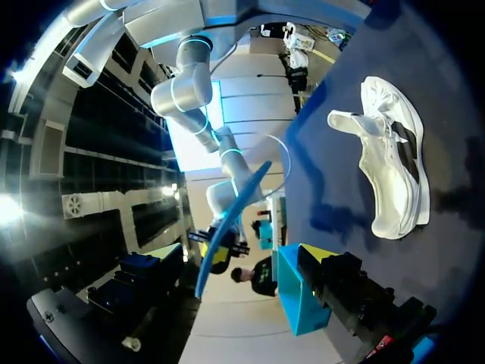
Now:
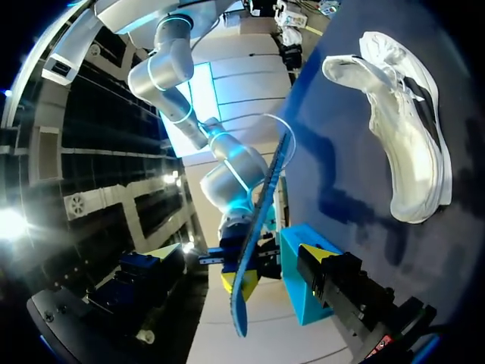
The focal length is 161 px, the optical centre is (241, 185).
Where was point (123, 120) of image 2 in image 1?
[128, 128]
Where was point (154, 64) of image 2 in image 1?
[177, 86]
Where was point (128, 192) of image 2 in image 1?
[126, 200]
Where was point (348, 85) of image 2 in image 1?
[346, 131]
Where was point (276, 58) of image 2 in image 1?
[283, 80]
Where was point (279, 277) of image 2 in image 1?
[273, 294]
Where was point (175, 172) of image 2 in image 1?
[174, 185]
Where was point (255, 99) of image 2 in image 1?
[259, 120]
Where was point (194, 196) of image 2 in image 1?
[192, 209]
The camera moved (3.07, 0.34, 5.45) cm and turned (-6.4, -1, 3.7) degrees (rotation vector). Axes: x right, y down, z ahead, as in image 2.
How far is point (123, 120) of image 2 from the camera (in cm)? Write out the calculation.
Same point in image 1: (128, 128)
Lens distortion: too large to triangulate
Estimated depth ≈ 321.4 cm
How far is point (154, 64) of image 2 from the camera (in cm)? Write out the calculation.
Same point in image 1: (177, 86)
Lens distortion: too large to triangulate
Estimated depth ≈ 27.6 cm
